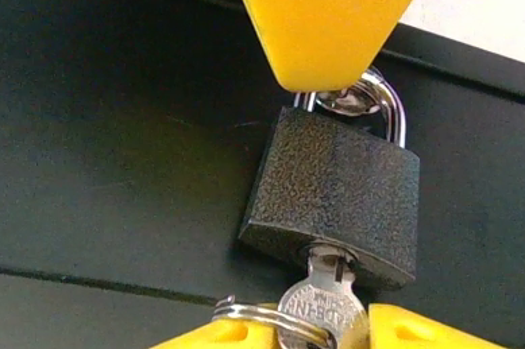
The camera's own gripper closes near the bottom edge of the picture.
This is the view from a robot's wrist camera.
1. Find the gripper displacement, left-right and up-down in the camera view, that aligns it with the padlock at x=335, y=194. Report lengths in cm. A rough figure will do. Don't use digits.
zero centimetres right, then two centimetres up
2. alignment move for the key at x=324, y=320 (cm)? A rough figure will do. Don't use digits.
zero centimetres right, then one centimetre up
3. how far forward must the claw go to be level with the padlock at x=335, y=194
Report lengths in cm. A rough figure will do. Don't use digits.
one centimetre
